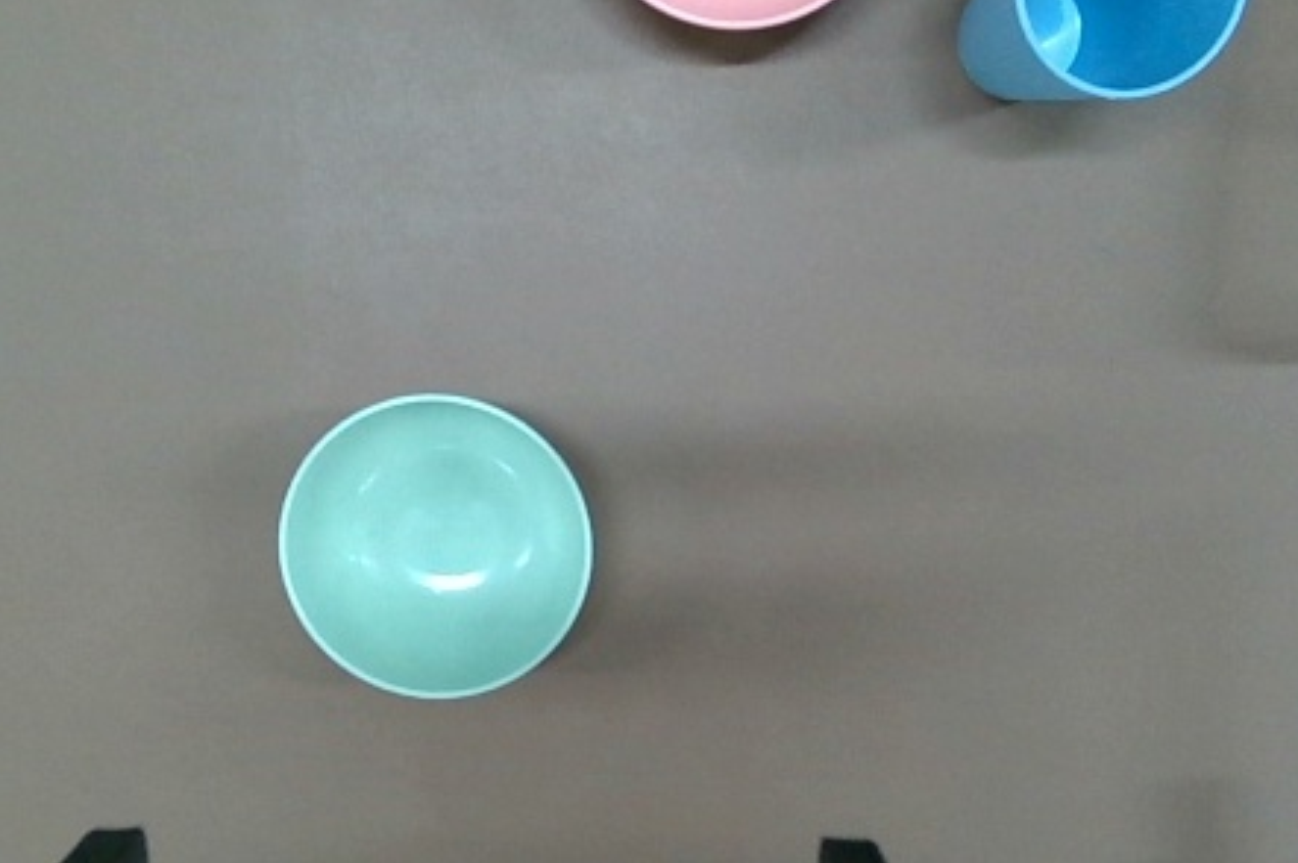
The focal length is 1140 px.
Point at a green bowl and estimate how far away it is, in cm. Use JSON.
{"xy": [433, 518], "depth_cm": 53.9}
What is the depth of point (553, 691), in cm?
55.6
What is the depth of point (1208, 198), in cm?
51.1
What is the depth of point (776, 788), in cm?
56.0
